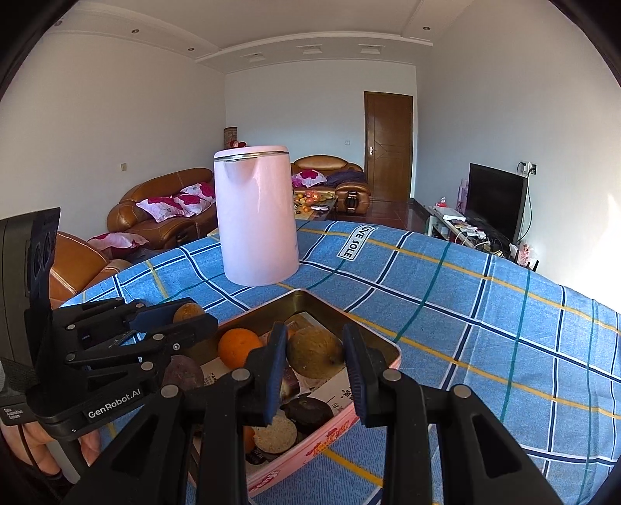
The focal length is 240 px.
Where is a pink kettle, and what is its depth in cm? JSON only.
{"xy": [253, 178], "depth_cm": 30.6}
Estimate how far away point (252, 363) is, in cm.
8.8
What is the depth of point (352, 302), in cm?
33.1
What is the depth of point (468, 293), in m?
0.293
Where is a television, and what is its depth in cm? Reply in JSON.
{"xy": [496, 193], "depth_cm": 124.2}
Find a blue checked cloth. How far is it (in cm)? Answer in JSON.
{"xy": [470, 318], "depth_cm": 26.8}
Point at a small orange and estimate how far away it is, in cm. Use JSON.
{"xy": [236, 344], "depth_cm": 21.5}
